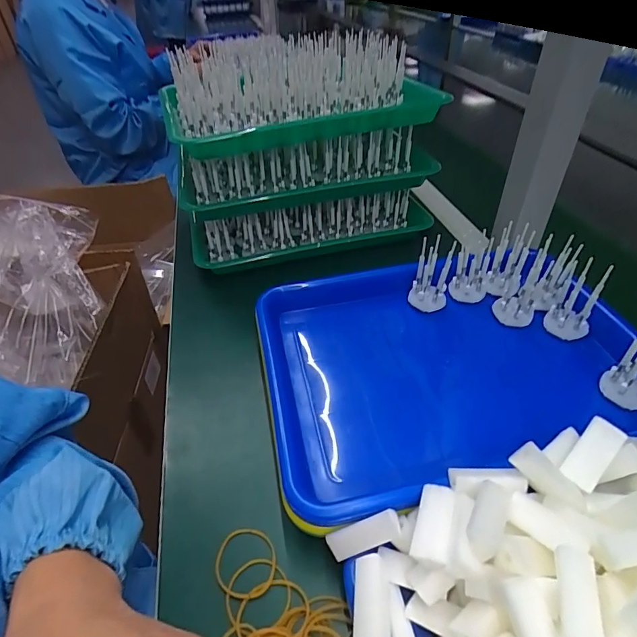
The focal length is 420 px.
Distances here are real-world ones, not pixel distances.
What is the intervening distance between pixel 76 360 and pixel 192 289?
0.784 ft

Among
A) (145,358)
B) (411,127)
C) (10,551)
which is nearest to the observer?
(10,551)

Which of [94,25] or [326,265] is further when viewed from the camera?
[94,25]

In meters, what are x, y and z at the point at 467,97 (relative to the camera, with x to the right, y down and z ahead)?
(0.648, -0.961, 1.814)

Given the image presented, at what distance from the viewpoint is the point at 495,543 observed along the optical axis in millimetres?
220

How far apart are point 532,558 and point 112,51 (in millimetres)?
1264

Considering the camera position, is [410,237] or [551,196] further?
[410,237]

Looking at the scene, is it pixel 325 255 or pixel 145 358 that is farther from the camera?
pixel 145 358

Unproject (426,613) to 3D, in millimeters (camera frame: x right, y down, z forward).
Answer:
(64, 175, 248)

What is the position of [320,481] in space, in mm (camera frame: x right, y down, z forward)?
(1, 120, 308)

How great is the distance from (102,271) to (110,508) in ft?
1.60

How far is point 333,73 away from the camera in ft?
1.74

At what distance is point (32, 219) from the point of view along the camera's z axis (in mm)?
621

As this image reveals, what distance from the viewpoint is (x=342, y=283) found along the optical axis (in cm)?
44.5

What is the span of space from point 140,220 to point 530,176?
0.85 meters

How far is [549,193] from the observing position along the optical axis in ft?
1.46

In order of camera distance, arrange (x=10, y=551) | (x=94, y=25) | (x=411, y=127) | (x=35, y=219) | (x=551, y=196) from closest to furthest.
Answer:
(x=10, y=551)
(x=551, y=196)
(x=411, y=127)
(x=35, y=219)
(x=94, y=25)

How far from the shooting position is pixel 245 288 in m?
0.56

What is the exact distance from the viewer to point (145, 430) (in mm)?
706

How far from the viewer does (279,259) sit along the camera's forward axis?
55.1cm

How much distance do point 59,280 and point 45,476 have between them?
18.99 inches

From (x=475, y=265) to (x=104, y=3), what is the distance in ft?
4.09

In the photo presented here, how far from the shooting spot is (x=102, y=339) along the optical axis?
537mm
